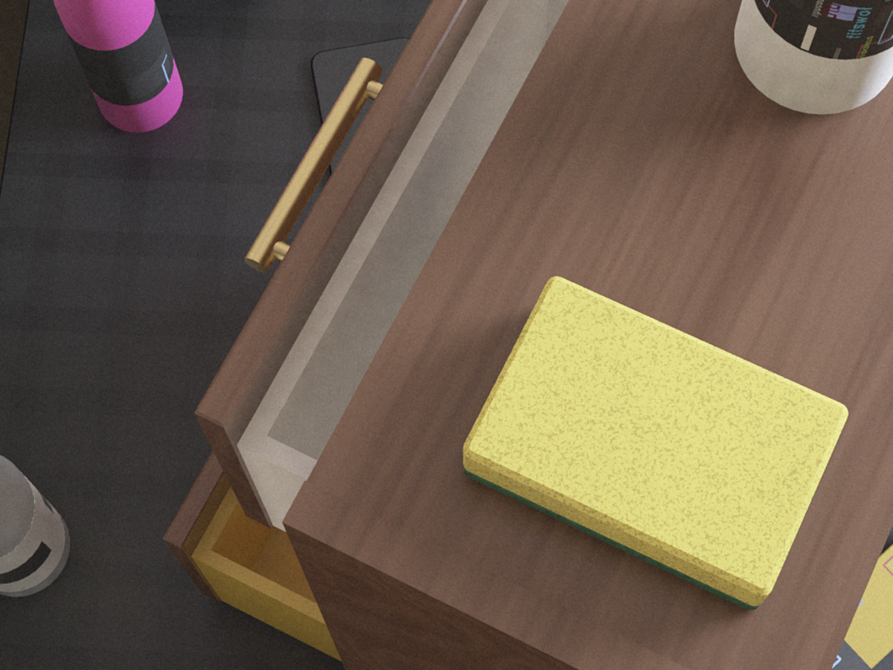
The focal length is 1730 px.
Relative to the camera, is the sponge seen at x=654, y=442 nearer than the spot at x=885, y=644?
Yes
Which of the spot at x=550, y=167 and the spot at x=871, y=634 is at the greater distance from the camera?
spot at x=871, y=634
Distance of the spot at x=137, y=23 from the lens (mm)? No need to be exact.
1087
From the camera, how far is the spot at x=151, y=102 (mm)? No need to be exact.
1173
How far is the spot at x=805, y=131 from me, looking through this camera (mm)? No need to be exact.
618
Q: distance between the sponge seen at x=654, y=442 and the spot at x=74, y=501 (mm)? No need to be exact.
646
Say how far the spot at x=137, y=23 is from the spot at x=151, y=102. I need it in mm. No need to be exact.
95
